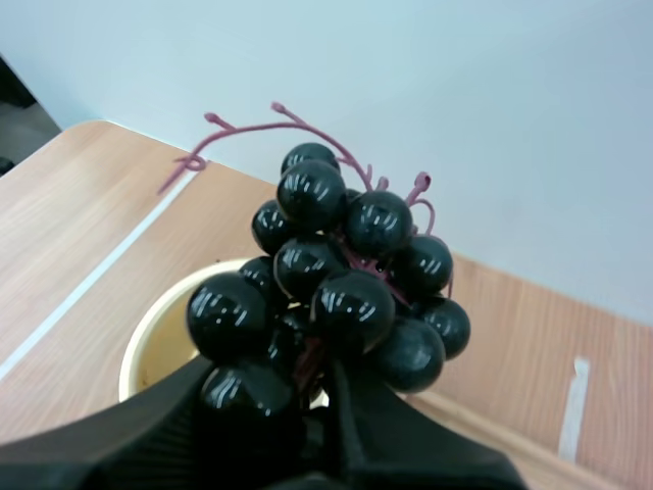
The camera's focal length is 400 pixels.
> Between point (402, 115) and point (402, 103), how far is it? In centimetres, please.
My estimate is 1.1 centimetres.
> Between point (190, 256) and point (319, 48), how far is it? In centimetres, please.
My estimate is 24.2 centimetres.
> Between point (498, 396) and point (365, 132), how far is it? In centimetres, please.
My estimate is 24.3 centimetres.
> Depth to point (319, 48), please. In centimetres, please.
29.0 centimetres, roughly.
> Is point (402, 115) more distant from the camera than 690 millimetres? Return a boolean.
False
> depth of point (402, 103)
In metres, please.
Estimated at 0.293 metres.
